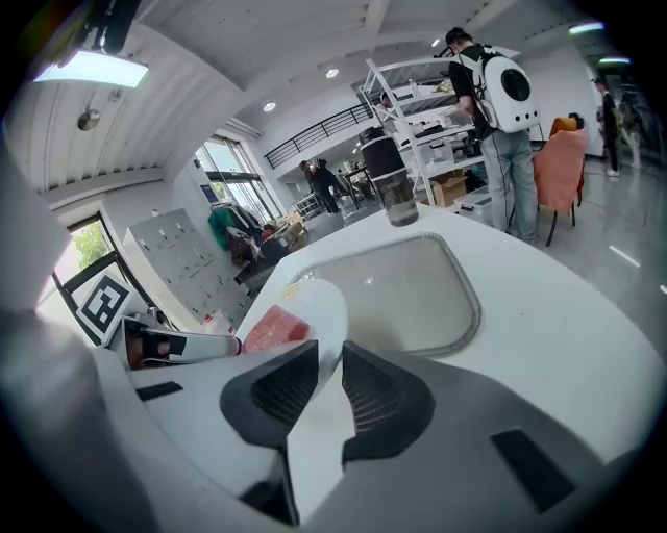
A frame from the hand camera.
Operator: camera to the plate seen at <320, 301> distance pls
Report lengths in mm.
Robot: 151
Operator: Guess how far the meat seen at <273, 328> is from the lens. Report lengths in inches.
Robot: 5.6
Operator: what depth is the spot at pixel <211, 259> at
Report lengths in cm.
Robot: 193.5
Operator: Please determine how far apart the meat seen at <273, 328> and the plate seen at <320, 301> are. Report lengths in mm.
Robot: 53
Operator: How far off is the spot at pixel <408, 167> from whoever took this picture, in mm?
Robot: 1683
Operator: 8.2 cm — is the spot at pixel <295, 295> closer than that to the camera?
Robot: Nope
